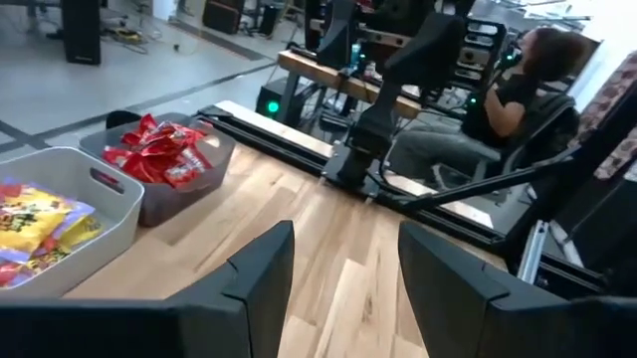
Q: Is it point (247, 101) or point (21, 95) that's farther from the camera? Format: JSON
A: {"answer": "point (247, 101)"}
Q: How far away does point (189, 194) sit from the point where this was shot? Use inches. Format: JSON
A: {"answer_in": 19.0}
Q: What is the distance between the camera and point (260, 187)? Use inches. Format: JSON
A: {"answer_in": 24.0}
